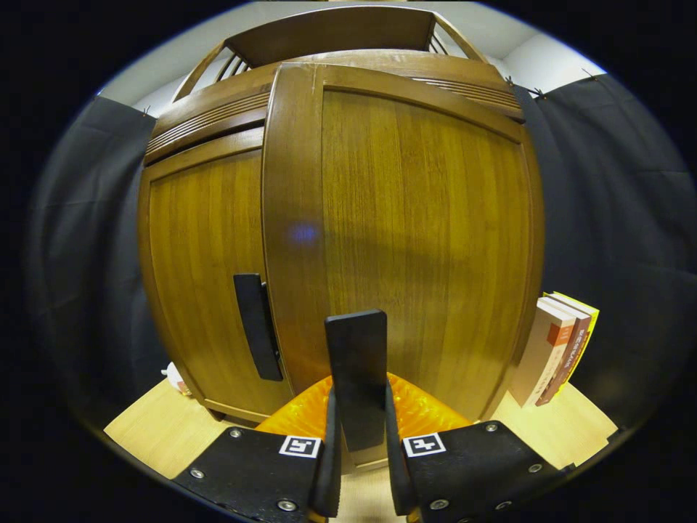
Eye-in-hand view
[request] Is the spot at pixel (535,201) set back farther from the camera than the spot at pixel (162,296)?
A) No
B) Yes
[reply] A)
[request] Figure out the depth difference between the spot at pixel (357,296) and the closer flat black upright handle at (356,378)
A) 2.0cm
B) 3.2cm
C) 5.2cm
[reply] C)
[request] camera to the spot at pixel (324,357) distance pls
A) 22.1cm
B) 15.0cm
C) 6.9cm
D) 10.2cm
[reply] B)
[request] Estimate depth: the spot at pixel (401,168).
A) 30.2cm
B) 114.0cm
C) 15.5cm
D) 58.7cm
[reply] C)
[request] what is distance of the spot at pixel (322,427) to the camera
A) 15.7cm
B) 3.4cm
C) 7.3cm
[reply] C)
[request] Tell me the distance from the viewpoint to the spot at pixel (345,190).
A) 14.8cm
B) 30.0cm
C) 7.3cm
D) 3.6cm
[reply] A)
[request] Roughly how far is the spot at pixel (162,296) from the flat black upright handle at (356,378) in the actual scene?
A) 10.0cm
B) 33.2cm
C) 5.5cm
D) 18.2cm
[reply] B)
